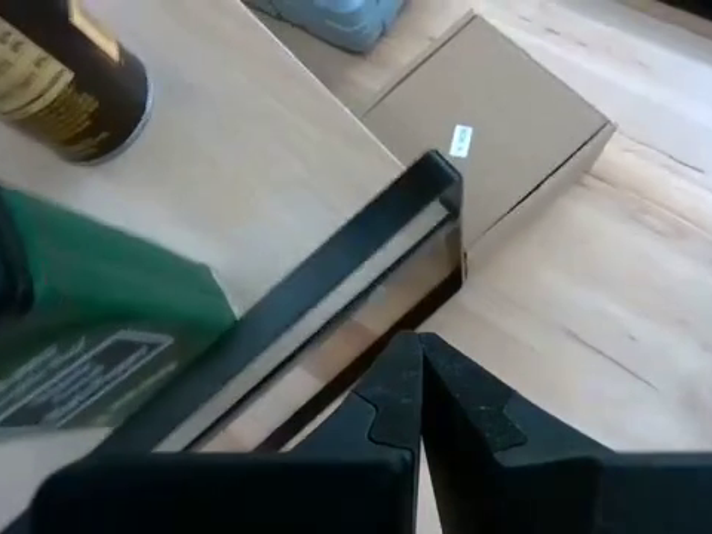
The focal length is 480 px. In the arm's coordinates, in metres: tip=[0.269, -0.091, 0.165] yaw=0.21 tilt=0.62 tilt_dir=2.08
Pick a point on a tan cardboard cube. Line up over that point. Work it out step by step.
Tan cardboard cube: at (499, 120)
Spot straight below the gripper: (457, 371)
Gap right in the image ≈ 0.029 m
Gap up in the image ≈ 0.129 m
Image right, in the arm's axes = (cos(yaw), sin(yaw)) = (cos(0.21), sin(0.21)) = (0.978, 0.208)
Image up, in the arm's axes = (-sin(yaw), cos(yaw)) = (-0.208, 0.978)
Move = gap right × image right + gap up × image up = 0.029 × (0.978, 0.208) + 0.129 × (-0.208, 0.978) = (0.002, 0.132) m
Goal = tip + move = (0.269, -0.091) + (0.002, 0.132) = (0.271, 0.041) m
Distance to move = √(0.002² + 0.132²) = 0.132 m
Lined up before moving (within 0.02 m)? 0.132 ≥ 0.02, so no
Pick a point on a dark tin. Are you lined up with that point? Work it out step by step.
Dark tin: at (54, 341)
Spot straight below the gripper: (457, 371)
Gap right in the image ≈ -0.076 m
Gap up in the image ≈ 0.002 m
Image right, in the arm's axes = (cos(yaw), sin(yaw)) = (cos(0.21), sin(0.21)) = (0.978, 0.208)
Image up, in the arm's axes = (-sin(yaw), cos(yaw)) = (-0.208, 0.978)
Move = gap right × image right + gap up × image up = -0.076 × (0.978, 0.208) + 0.002 × (-0.208, 0.978) = (-0.075, -0.014) m
Goal = tip + move = (0.269, -0.091) + (-0.075, -0.014) = (0.194, -0.105) m
Distance to move = √((-0.075)² + (-0.014)²) = 0.076 m
Lined up (within 0.02 m)? 0.076 ≥ 0.02, so no
